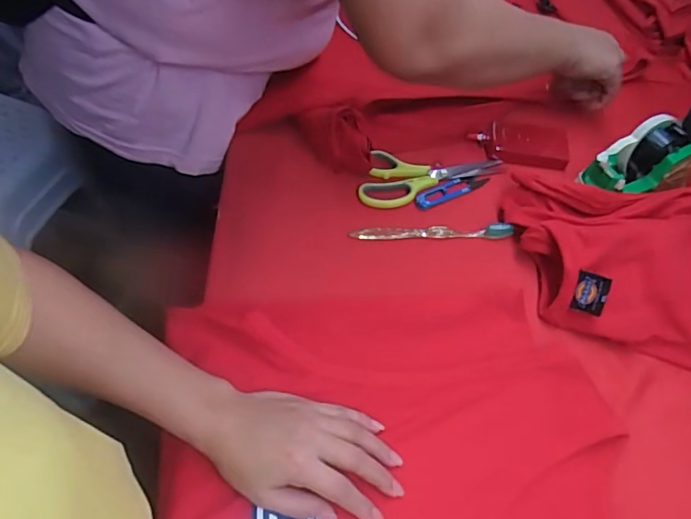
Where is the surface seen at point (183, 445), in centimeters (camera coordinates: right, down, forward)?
(-12.6, 14.6, 42.0)

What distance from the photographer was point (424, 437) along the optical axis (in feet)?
1.45

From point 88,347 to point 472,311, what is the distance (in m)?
0.33

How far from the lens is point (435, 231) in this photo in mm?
560

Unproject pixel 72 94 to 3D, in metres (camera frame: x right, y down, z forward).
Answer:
(-0.295, -0.181, 0.571)

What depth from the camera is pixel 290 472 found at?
15.36 inches

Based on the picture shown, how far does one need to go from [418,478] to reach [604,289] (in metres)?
0.24

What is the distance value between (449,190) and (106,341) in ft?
1.27

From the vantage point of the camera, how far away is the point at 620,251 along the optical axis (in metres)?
0.49

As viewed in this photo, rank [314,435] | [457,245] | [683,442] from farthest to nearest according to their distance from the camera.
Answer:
[457,245]
[683,442]
[314,435]

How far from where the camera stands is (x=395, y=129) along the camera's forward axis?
0.64 meters

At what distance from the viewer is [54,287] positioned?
39.7 centimetres

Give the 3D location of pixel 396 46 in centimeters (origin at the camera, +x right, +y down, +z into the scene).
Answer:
(4.3, -18.0, 42.0)

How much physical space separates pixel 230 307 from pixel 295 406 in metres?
0.12

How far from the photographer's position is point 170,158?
610 mm

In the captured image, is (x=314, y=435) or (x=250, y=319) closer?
(x=314, y=435)

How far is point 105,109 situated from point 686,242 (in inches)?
24.89

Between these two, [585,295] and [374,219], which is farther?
[374,219]

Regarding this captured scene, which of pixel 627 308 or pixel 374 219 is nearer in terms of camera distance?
pixel 627 308

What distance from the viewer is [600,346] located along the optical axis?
48.6cm

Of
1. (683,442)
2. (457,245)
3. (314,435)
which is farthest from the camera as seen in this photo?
(457,245)

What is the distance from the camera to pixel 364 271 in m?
0.54

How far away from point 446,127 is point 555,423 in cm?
38.3
